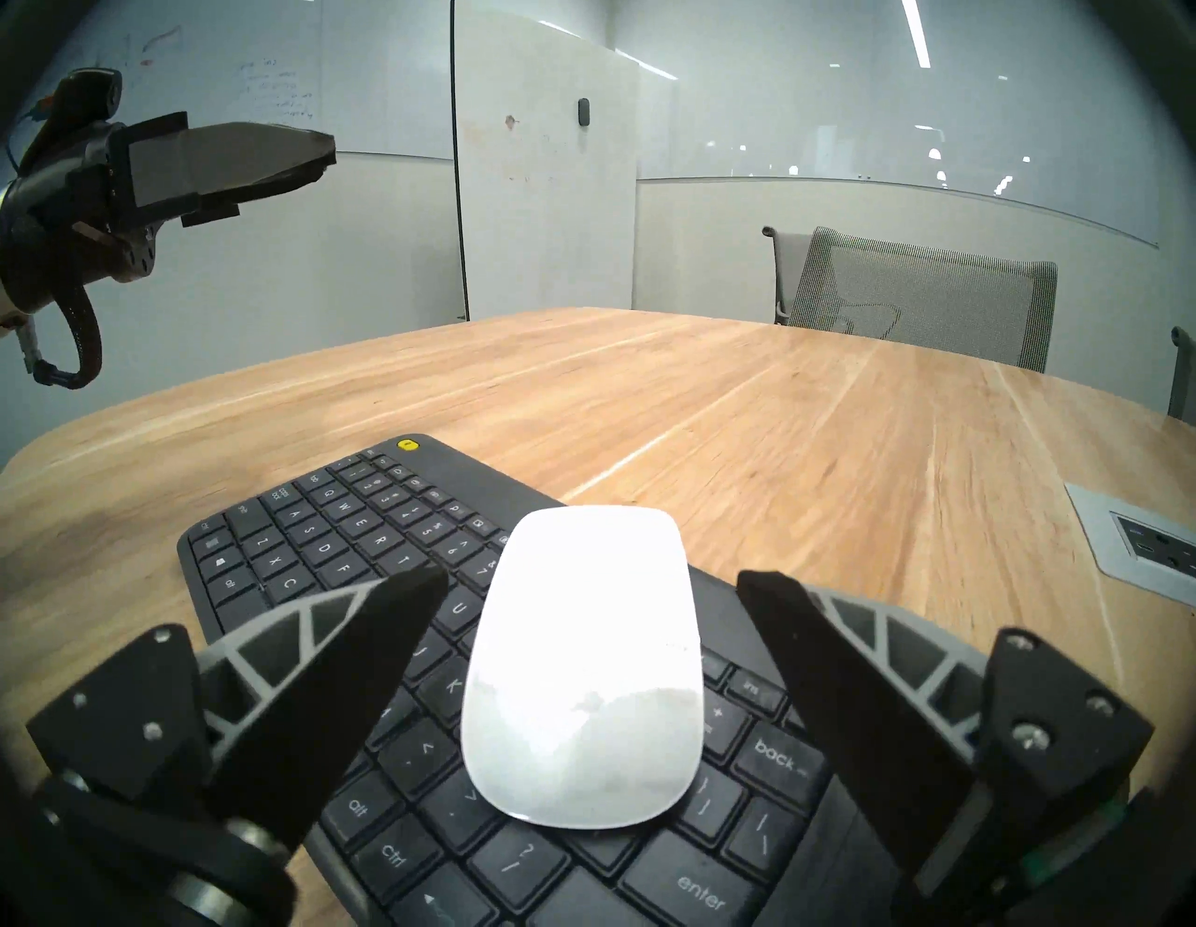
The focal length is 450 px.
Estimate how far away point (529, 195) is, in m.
2.027
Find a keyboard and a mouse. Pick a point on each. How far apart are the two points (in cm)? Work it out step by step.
Keyboard: at (361, 537), depth ~ 17.9 cm
Mouse: at (586, 667), depth ~ 10.3 cm
Difference across the image ~ 9.4 cm
Depth difference = 17.9 - 10.3 = 7.6 cm
Distance = sqrt(difference across the image**2 + depth difference**2) = sqrt(9.4**2 + 7.6**2) = 12.1 cm
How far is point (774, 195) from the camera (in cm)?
232.0
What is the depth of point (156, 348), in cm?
128.3
